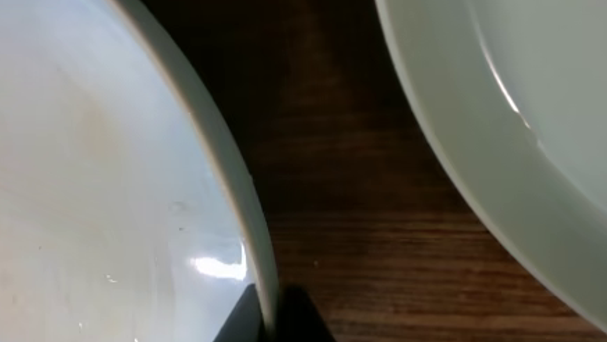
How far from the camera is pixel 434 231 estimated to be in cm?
10.8

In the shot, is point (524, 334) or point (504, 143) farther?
point (524, 334)

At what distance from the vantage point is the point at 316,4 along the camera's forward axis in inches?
3.83

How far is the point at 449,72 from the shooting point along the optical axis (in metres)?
0.083

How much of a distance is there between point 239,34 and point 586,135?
7.5cm

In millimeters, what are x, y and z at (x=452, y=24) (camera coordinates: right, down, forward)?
(27, -27, 82)

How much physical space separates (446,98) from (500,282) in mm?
50

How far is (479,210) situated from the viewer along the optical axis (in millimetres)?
82

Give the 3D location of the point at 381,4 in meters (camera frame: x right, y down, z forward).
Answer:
(0.013, -0.028, 0.075)

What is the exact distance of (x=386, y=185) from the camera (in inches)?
4.21

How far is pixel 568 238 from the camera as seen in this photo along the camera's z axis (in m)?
0.086

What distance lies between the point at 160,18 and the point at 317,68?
0.139ft

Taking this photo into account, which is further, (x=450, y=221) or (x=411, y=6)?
(x=450, y=221)

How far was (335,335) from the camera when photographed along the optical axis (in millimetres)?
126

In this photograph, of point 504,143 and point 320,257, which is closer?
point 504,143

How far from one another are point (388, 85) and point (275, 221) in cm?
4.6

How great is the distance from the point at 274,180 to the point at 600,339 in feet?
0.266

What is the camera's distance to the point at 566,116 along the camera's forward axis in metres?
0.087

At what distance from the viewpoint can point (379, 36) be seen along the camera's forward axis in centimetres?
9.6

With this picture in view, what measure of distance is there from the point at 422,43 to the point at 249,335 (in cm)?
5.7

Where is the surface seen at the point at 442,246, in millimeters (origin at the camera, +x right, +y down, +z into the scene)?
(32, 17, 108)
